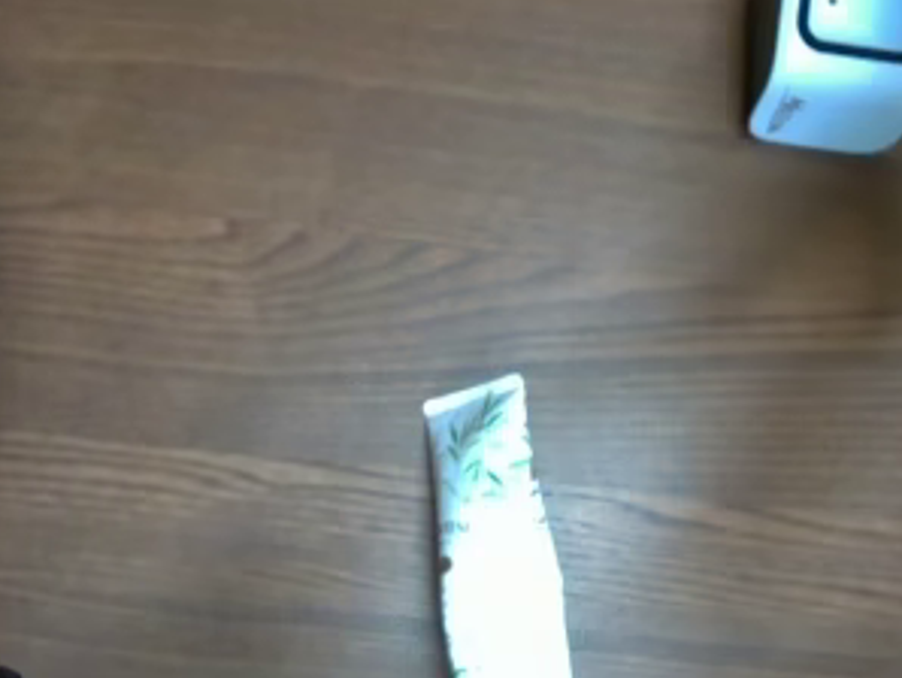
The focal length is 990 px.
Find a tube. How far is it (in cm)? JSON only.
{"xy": [503, 597], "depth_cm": 44.5}
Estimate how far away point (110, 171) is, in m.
0.514
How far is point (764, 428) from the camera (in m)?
0.530
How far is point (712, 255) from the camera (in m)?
0.549
